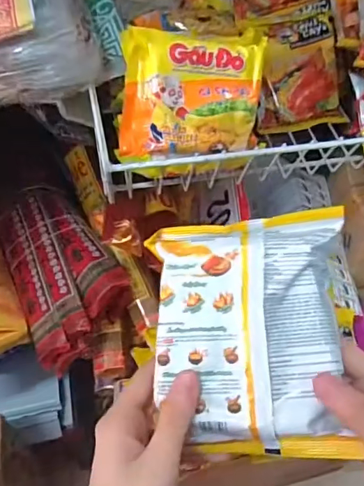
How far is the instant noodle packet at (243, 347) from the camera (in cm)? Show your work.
Edge pixels: (255, 219), (255, 455)
True size: about 14.5 cm
Size in pixels = 455 - 219 = 236 px
Focal length: about 470 px
Depth = focal length * true size / size in pixels = 470 * 14.5 / 236 = 28.9 cm
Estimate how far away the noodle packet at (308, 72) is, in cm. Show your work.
Edge pixels: (302, 16), (302, 129)
True size: about 14.2 cm
Size in pixels = 129 - 16 = 113 px
Depth = focal length * true size / size in pixels = 470 * 14.2 / 113 = 59.1 cm
